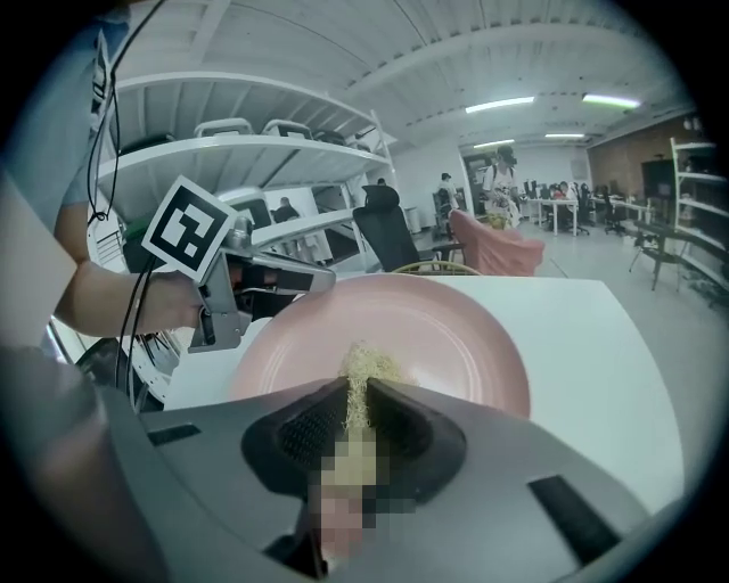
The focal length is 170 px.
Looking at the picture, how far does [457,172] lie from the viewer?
12.013 feet

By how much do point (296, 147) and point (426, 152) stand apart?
4.736m

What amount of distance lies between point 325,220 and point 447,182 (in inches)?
185.74

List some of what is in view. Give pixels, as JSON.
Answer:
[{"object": "sponge", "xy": [366, 370]}, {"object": "plate", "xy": [456, 331]}]

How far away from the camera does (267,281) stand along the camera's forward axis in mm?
162

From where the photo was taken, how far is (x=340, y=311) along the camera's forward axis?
0.223m

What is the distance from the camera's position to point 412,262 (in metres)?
1.169

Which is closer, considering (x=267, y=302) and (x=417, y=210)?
(x=267, y=302)

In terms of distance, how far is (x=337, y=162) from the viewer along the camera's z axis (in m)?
1.066

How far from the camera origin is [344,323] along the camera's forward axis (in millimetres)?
217

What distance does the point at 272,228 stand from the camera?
62.8 cm

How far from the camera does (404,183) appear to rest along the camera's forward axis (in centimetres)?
424.0

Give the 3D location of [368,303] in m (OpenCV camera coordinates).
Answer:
(0.012, 0.010, 0.219)

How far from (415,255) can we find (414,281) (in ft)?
3.599

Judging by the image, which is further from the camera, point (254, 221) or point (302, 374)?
point (254, 221)

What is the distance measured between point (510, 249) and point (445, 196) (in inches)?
157.56

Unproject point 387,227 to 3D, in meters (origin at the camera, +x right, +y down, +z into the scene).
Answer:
(0.183, -0.440, 1.059)

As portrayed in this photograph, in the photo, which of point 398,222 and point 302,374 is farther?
point 398,222
